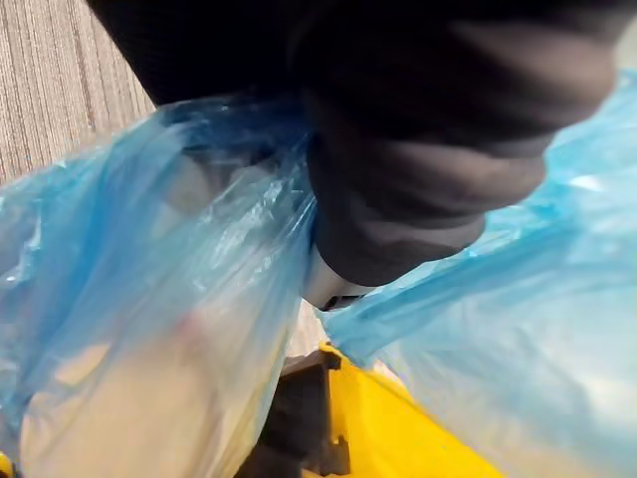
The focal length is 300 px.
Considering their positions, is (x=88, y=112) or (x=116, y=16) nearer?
(x=116, y=16)

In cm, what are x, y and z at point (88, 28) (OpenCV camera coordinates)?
(-37.9, -35.3, 47.6)

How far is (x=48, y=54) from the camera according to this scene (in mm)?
437

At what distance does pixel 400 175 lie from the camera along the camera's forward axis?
0.080 metres

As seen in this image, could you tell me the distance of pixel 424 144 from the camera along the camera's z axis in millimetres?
73

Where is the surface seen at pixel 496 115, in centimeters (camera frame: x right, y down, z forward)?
(3.5, -2.8, 6.3)

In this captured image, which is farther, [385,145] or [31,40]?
[31,40]

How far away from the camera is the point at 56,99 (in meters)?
0.443

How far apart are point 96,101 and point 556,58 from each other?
623 mm

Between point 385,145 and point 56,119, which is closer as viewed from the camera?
point 385,145

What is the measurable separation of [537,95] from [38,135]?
0.594 metres

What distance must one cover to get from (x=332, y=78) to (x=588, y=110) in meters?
0.056

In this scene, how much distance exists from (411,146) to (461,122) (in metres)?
0.012

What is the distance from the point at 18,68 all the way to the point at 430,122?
61.0 cm

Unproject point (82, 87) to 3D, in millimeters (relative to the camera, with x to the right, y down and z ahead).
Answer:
(-379, -253, 468)

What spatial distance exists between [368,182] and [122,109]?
1.937 feet

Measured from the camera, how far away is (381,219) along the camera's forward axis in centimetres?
9.9

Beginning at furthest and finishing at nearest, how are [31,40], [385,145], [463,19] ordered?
[31,40]
[385,145]
[463,19]

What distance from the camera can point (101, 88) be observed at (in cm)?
48.6

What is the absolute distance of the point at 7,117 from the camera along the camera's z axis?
1.317 feet

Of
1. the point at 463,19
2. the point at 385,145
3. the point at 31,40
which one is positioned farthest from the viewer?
the point at 31,40

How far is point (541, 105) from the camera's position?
0.198 ft

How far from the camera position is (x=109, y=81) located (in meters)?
0.496
